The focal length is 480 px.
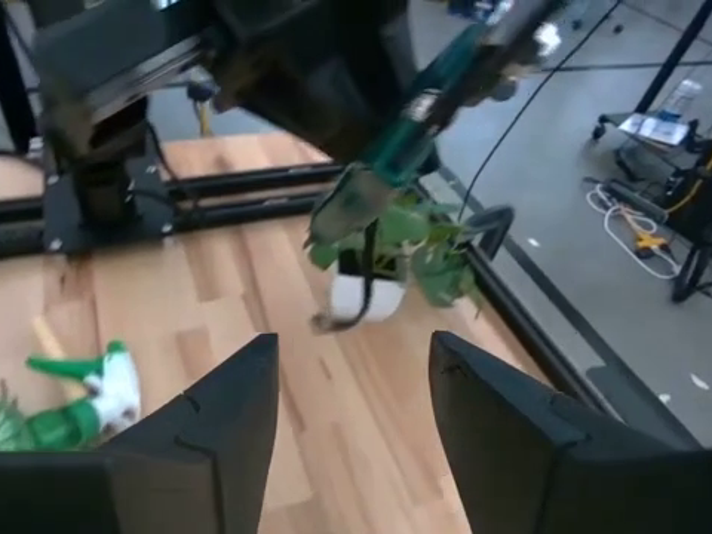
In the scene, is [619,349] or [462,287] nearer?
[462,287]

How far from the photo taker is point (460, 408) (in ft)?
0.297

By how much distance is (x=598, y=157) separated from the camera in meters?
2.669

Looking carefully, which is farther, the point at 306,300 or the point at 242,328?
the point at 306,300

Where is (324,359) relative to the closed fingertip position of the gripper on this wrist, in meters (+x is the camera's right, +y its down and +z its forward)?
(-0.031, 0.066, 0.332)

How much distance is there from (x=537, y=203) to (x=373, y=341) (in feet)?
6.584

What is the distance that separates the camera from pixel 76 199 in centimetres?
45.7

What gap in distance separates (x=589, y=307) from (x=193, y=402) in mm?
1992

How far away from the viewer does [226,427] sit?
61 mm

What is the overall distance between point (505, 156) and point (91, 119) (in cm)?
259.5

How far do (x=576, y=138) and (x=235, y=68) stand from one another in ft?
9.858

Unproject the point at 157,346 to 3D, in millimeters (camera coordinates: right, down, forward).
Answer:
(-178, 71, 417)

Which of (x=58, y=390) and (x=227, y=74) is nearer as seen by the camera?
(x=227, y=74)

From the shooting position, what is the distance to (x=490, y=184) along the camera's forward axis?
232.9 centimetres

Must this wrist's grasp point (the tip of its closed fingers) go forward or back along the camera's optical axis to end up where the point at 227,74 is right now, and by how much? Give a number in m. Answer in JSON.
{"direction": "forward", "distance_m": 0.048}

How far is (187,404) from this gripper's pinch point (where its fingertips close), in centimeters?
4.9

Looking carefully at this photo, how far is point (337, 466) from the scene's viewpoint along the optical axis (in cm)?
37.6

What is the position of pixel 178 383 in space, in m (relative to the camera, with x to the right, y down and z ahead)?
(-0.151, 0.099, 0.396)

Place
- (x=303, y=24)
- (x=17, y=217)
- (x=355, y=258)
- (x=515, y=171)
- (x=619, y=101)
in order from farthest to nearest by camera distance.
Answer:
(x=619, y=101)
(x=515, y=171)
(x=17, y=217)
(x=355, y=258)
(x=303, y=24)

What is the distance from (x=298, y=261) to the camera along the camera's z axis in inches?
20.59

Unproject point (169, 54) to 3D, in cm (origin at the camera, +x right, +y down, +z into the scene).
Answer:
(-5.7, -6.5, 14.2)

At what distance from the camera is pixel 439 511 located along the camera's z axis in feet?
1.207

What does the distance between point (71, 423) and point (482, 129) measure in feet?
8.728

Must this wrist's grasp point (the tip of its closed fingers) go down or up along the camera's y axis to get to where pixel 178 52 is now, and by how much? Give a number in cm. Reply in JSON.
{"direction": "up", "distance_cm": 8.5}

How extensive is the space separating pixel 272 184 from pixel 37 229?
261 millimetres

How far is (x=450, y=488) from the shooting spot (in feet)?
1.252

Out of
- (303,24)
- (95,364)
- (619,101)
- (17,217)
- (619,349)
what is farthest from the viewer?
(619,101)
